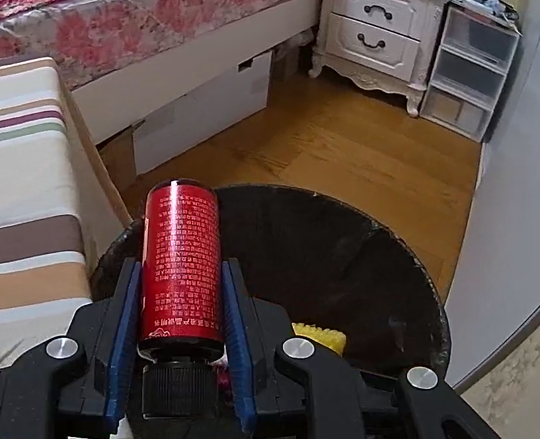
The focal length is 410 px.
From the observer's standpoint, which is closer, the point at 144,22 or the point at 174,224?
the point at 174,224

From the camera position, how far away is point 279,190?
378 mm

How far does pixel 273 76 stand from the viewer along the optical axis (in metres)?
1.62

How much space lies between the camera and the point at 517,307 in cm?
48.7

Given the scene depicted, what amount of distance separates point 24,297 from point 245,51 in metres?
1.25

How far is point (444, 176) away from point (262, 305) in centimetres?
146.9

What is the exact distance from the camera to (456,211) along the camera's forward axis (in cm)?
127.2

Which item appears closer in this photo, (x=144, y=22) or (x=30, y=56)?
(x=30, y=56)

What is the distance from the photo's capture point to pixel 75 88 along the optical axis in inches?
29.37

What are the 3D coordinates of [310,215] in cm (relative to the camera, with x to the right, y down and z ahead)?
(3.8, -0.3, 38.1)

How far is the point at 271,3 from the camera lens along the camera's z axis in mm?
1260

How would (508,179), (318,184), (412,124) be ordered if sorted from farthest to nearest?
(412,124)
(318,184)
(508,179)

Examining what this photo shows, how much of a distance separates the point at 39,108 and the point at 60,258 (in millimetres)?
166

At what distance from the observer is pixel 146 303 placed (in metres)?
0.10

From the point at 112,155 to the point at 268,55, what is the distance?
0.73m

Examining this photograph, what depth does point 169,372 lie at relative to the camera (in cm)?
9.7

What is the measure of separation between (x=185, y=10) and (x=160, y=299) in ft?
3.27

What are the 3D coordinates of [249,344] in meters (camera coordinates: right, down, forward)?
(-0.004, 0.027, 0.085)

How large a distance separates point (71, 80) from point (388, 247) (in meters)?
0.70

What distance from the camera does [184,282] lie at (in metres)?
0.10

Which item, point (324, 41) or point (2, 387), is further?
point (324, 41)

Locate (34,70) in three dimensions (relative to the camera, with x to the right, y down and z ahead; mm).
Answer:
(-233, -149, 340)

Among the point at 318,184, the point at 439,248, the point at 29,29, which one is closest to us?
the point at 29,29
